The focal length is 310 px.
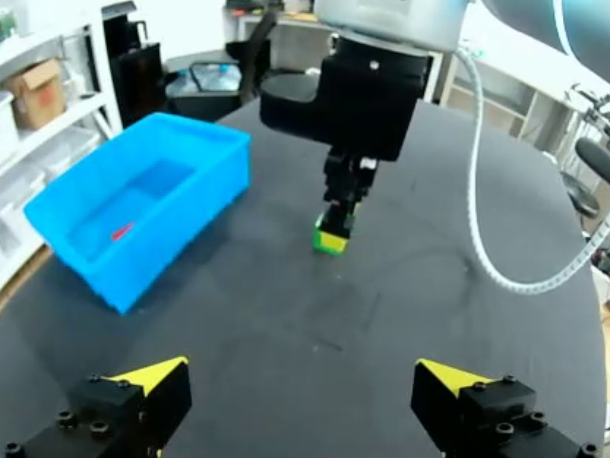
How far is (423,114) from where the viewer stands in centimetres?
62.5

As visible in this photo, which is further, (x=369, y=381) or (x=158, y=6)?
(x=158, y=6)

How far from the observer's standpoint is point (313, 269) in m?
0.30

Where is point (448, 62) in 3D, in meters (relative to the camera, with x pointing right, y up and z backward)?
(1.166, 1.384, -2.068)

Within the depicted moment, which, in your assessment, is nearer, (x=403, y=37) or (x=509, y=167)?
(x=403, y=37)

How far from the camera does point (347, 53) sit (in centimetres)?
16.1

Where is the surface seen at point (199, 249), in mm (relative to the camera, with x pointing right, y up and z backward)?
(-107, -20, -302)

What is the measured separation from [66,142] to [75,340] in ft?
4.89

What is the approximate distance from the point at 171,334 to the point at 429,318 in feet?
0.76

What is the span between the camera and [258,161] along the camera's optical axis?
1.392ft

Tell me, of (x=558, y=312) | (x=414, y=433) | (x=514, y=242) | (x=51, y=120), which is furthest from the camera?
(x=51, y=120)

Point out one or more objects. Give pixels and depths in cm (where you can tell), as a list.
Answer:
- box [171,236]: 27.4 cm
- small red cube [120,230]

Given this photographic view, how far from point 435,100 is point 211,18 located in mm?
1957

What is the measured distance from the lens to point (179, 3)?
1672mm

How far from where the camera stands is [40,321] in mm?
216

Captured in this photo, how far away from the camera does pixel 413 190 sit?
40.5 centimetres

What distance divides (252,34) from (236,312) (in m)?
1.35

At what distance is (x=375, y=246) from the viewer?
0.32 meters
